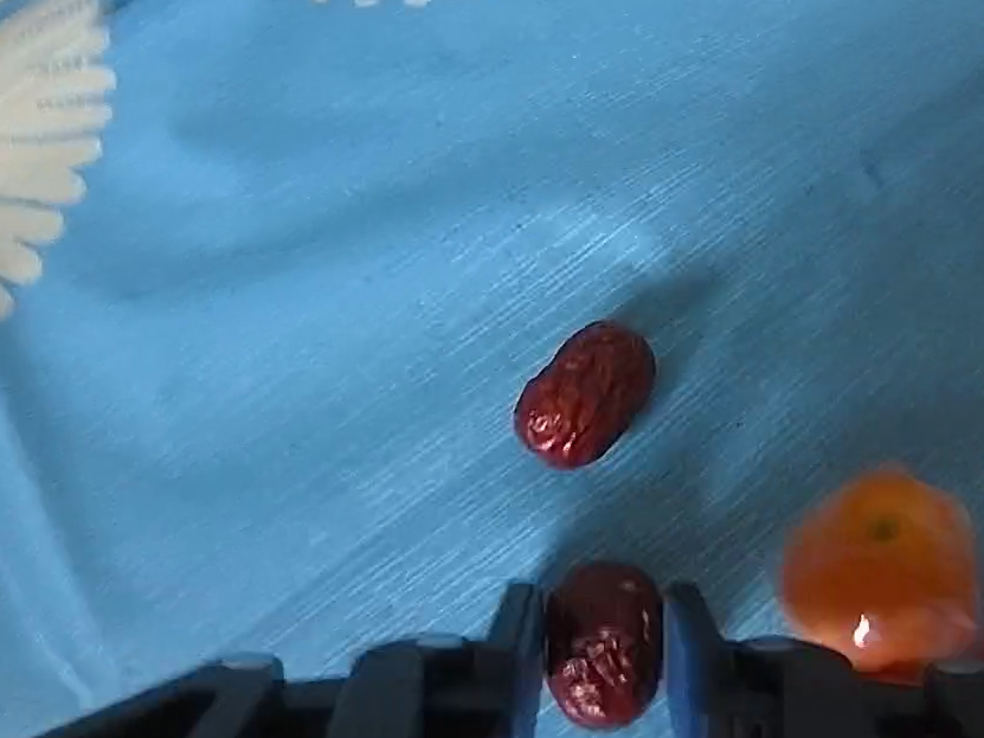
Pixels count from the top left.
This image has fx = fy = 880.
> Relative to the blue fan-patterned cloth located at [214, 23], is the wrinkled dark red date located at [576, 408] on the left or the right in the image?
right
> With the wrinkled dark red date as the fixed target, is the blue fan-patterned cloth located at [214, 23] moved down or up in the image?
down
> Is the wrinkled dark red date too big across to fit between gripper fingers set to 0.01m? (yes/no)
Yes.
